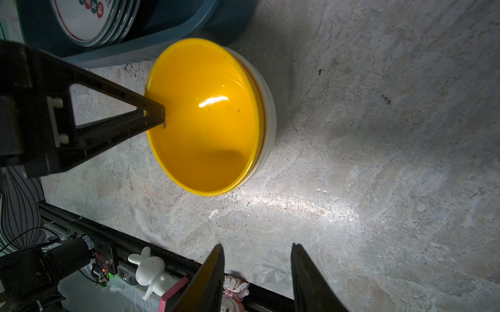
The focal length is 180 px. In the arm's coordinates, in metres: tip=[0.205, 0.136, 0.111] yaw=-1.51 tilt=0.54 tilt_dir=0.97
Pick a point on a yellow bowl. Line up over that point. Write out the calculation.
Yellow bowl: at (207, 146)
Going straight down, the gripper lands at: (297, 189)
Error right in the image ≈ -0.086 m
Error up in the image ≈ 0.044 m
Image right, in the arm's axes = (cos(yaw), sin(yaw)) = (cos(-1.51), sin(-1.51)) = (0.061, -0.998)
Image up, in the arm's axes = (-sin(yaw), cos(yaw)) = (0.998, 0.061)
Move = error right × image right + error up × image up = -0.086 × (0.061, -0.998) + 0.044 × (0.998, 0.061) = (0.039, 0.089) m
Goal = tip + move = (0.205, 0.136) + (0.039, 0.089) = (0.244, 0.225) m
Length of the move = √(0.039² + 0.089²) = 0.097 m
Already lined up (within 0.02 m)? 0.097 ≥ 0.02, so no
